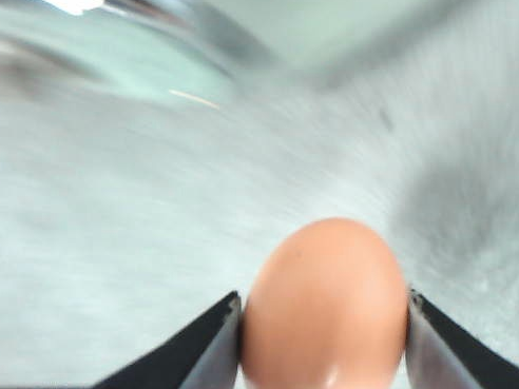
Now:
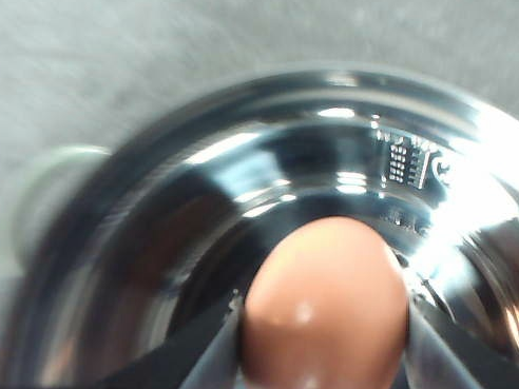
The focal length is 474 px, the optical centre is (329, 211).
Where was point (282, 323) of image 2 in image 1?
moved
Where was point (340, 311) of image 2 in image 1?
moved
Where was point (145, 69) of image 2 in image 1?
out of view
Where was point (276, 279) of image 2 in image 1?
moved
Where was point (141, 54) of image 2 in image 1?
out of view
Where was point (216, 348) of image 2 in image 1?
on the gripper
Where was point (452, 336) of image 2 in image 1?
on the gripper
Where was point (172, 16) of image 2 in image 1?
out of view
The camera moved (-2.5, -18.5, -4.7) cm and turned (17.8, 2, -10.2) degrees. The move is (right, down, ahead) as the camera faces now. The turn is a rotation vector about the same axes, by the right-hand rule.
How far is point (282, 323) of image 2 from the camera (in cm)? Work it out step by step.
Match in image 1: it moved, so can't triangulate
Depth by eye ~ 10.9 cm
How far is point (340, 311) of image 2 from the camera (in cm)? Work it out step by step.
Match in image 1: it moved, so can't triangulate
Depth by eye ~ 10.9 cm
